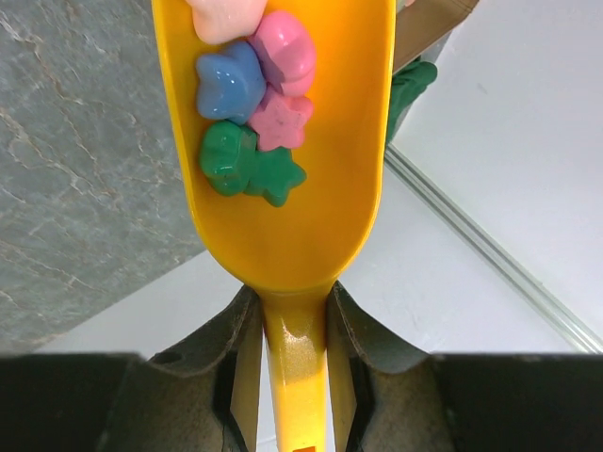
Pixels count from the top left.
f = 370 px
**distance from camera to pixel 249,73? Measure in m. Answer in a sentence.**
Pixel 249,73 sits 0.097m from the camera.

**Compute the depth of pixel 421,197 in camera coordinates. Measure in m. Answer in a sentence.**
The image puts pixel 421,197 at a depth of 0.726m.

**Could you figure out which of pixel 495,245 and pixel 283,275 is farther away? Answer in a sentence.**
Comparing pixel 283,275 and pixel 495,245, the more distant object is pixel 495,245.

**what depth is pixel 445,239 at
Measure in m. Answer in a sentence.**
By my estimate, pixel 445,239 is 0.686m from the camera.

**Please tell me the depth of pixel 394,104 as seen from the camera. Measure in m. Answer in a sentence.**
Relative to the camera, pixel 394,104 sits at a depth of 0.520m.

